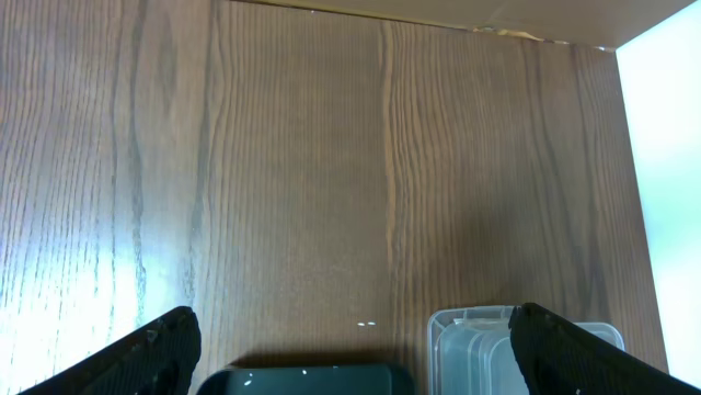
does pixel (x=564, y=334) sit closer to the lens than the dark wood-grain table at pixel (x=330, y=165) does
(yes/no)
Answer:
yes
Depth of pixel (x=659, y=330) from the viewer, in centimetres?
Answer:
44 centimetres
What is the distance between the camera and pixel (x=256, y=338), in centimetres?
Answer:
34 centimetres
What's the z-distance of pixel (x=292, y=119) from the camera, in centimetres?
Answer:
38 centimetres
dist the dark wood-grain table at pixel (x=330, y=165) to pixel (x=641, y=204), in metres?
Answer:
0.42 metres
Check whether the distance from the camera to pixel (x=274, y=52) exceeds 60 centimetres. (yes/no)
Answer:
no
